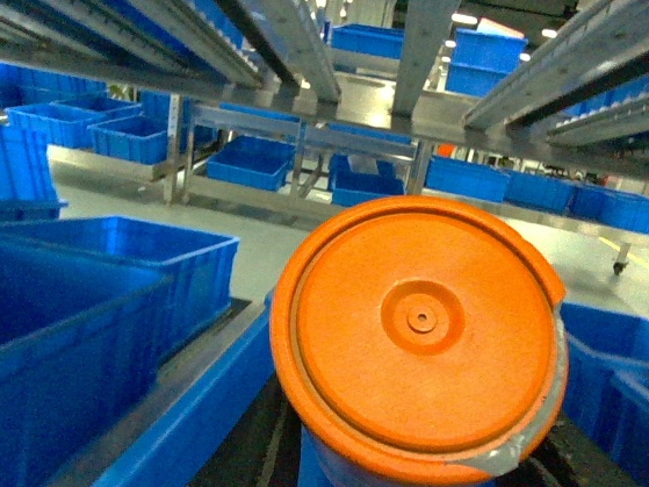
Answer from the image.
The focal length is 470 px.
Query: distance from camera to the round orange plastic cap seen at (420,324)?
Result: 6.5 cm.
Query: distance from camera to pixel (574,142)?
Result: 83.6 cm.
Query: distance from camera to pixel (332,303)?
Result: 6.7 cm.
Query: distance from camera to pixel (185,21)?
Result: 59.3 cm.
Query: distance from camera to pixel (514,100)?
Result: 62.5 cm.
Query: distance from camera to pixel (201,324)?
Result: 90.7 cm.
